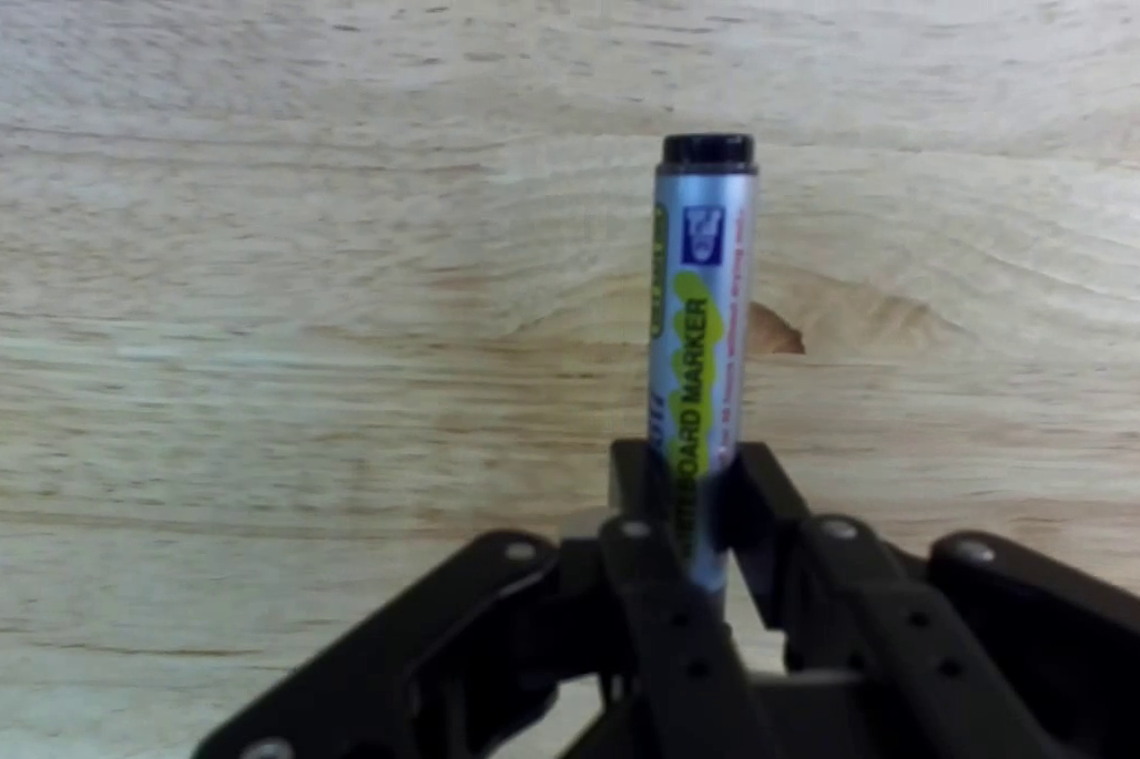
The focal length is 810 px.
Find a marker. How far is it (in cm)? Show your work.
Position in the image: (704, 184)
Edges: (649, 365), (742, 371)
Span in the image = √((742 − 649)² + (371 − 365)²) = 93 px
Physical span ≈ 1.7 cm
Distance = focal length × physical span / span in the image = 810 × 1.7 / 93 = 14.8 cm
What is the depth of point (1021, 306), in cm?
20.5
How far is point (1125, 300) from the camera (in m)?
0.204
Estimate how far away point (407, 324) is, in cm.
20.8
